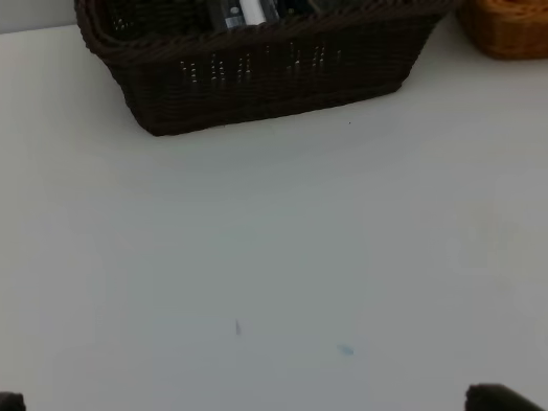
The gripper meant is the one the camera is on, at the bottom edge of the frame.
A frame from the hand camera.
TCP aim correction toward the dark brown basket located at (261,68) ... Right by 0.027 meters, up by 0.015 meters.
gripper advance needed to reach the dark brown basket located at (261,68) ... 0.410 meters.
